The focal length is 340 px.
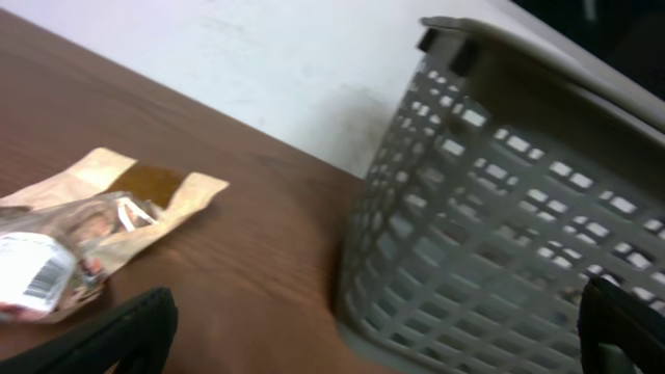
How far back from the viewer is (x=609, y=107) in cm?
15.2

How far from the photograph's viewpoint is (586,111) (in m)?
0.163

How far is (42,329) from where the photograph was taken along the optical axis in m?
0.212

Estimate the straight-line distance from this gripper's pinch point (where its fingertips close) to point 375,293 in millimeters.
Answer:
192

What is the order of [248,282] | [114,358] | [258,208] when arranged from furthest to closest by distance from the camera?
1. [258,208]
2. [248,282]
3. [114,358]

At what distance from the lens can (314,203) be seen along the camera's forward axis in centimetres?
49.8

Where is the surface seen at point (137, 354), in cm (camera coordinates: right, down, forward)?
(-4.7, 4.0, 8.0)

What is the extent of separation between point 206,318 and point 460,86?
0.839 feet

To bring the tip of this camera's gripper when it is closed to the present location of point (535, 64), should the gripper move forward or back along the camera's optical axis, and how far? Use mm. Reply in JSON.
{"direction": "forward", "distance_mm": 64}

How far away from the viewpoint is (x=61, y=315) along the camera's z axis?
0.637 ft

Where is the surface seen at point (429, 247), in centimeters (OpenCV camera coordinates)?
(6.6, 4.2, 23.5)

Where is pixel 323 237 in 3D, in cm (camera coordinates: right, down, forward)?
(-1.5, 6.5, 44.0)

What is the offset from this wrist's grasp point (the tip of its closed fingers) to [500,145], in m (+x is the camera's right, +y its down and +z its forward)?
(0.095, -0.057, 0.096)

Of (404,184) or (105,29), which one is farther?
(105,29)

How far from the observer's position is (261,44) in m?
0.540

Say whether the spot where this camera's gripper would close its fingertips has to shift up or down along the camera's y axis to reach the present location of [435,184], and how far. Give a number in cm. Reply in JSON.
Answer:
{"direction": "up", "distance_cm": 3.6}

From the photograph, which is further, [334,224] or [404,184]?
[334,224]

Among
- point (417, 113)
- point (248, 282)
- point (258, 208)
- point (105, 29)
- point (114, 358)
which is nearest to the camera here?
point (114, 358)

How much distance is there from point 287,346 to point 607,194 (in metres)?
0.255

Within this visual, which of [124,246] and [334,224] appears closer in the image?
[124,246]

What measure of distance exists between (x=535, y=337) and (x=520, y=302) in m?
0.193

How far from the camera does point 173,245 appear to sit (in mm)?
314

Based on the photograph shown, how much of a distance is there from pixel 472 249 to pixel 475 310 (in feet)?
0.203

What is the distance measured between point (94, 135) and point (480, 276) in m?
0.424

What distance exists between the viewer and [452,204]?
21.6cm

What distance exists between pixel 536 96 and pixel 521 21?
17.91 inches

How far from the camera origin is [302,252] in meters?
0.395
